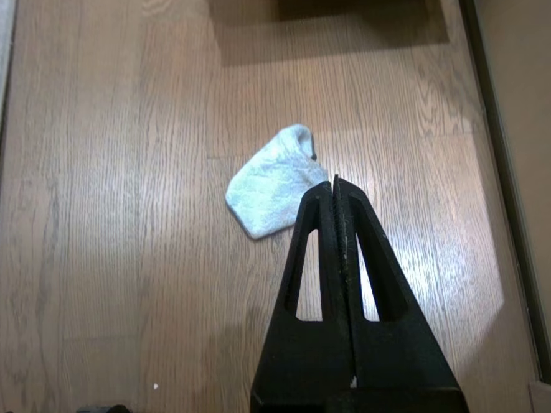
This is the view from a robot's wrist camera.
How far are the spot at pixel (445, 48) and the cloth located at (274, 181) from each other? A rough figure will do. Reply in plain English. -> Somewhere around 41 cm.
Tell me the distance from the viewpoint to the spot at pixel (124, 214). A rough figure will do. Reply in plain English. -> The spot at pixel (124, 214) sits about 71 cm away.
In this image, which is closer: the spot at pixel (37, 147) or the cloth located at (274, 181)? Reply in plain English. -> That would be the cloth located at (274, 181).
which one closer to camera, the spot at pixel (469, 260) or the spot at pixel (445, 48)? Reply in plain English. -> Looks like the spot at pixel (469, 260).
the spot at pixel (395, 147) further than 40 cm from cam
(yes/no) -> yes
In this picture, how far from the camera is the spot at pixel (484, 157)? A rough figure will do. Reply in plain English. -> Approximately 67 cm.
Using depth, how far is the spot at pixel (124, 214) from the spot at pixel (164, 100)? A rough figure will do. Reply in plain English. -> About 22 cm, straight-line.
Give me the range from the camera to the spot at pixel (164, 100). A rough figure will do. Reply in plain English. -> The spot at pixel (164, 100) sits about 76 cm away.
